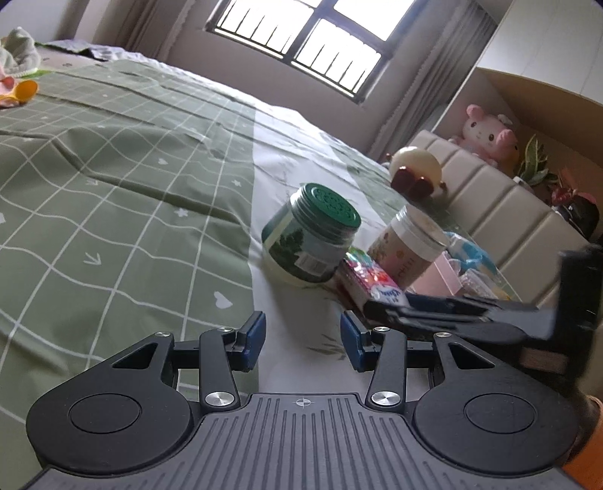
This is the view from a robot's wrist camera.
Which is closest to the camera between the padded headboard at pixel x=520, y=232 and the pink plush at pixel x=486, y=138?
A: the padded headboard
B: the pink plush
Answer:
A
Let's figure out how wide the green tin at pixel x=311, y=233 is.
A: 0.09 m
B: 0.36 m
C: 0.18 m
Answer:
A
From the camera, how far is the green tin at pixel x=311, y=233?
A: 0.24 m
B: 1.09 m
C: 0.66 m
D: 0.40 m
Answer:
A
